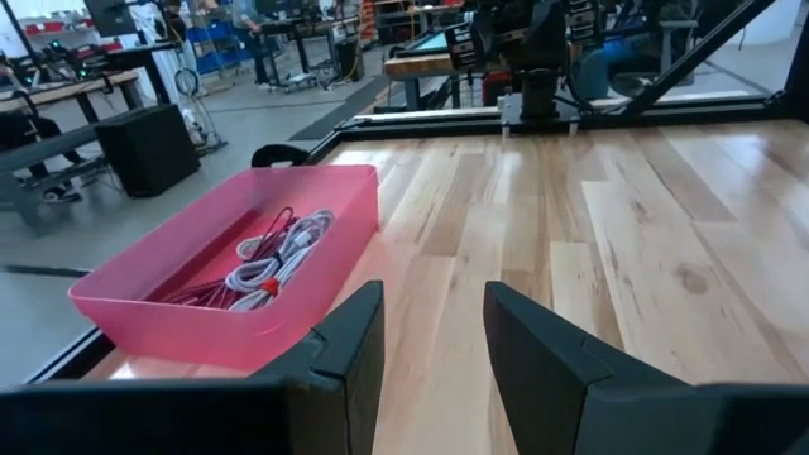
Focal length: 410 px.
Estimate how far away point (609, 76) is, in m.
0.65
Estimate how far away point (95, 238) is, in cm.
251.4
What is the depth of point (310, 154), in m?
0.66
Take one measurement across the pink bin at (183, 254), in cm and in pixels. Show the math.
Physical size: about 27.0 cm
Edge pixels: (128, 352), (376, 183)
Apparent size = sqrt((376 - 128)^2 + (352 - 183)^2) = 300 px
